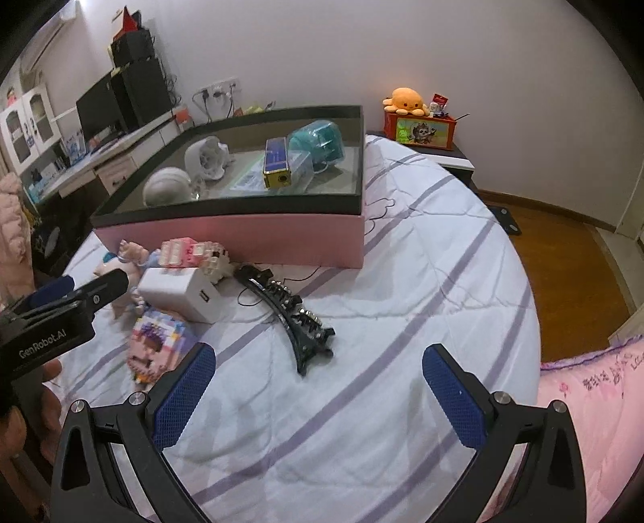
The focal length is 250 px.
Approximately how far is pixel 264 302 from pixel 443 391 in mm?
119

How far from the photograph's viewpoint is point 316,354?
13.3 centimetres

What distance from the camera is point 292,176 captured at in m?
0.197

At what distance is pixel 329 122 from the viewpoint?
217mm

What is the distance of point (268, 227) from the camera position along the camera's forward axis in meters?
0.153

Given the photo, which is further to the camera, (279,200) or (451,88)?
(451,88)

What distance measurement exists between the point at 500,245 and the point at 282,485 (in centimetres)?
23.1

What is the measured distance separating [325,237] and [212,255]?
7.7 centimetres

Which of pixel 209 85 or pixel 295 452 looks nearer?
pixel 295 452

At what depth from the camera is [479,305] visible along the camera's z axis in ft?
0.453

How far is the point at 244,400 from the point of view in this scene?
0.120 metres

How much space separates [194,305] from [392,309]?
12.1 centimetres

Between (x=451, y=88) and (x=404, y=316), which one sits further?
(x=451, y=88)

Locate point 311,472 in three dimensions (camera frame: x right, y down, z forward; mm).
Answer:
(-3, 95, 93)

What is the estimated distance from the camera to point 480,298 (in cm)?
14.1

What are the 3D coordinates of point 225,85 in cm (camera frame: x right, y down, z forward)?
(-47.8, -99.3, 94.4)

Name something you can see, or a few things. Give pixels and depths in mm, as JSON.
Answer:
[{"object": "pink-and-white block toy", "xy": [193, 254], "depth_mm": 143}, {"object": "black studded hair clip", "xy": [294, 318], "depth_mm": 142}, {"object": "white charger", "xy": [177, 294], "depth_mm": 131}, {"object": "dark-rimmed box", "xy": [226, 209], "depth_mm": 148}, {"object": "blue-and-gold carton", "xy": [276, 163], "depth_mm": 179}]

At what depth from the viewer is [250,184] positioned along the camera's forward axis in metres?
0.193
